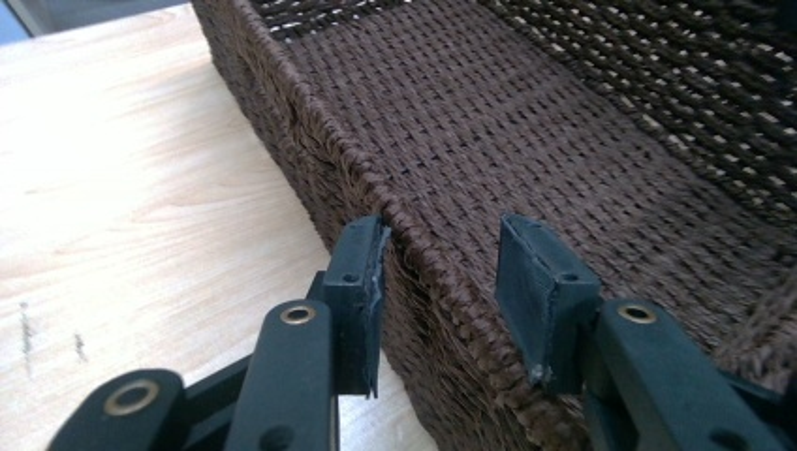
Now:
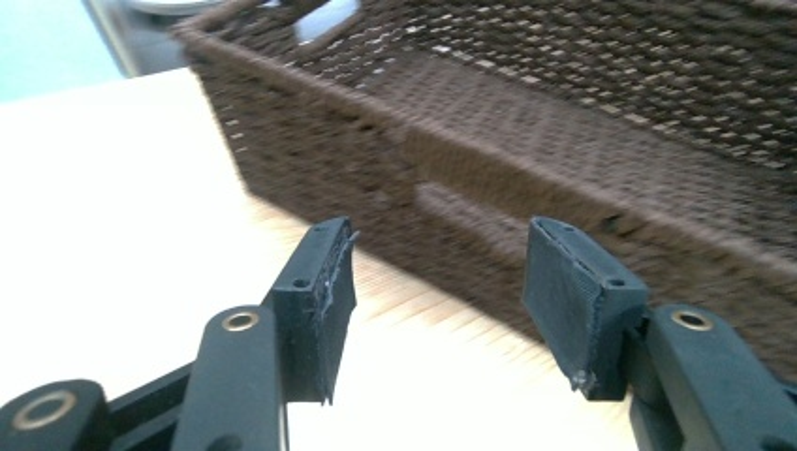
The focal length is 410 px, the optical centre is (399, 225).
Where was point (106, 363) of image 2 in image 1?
out of view
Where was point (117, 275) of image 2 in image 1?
out of view
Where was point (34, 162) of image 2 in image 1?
out of view
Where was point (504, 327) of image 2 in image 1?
hidden
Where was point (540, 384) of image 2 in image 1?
hidden
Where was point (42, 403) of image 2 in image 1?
on the gripper
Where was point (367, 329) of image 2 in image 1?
hidden
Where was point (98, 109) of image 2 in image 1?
out of view
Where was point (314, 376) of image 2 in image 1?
on the gripper
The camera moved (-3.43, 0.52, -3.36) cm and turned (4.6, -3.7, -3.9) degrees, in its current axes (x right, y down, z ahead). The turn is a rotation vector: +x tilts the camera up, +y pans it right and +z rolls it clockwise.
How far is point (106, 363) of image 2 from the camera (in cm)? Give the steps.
Match in image 1: out of view, so can't triangulate
Depth ≈ 21.8 cm
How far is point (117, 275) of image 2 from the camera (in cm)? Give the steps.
Match in image 1: out of view, so can't triangulate
Depth ≈ 25.4 cm
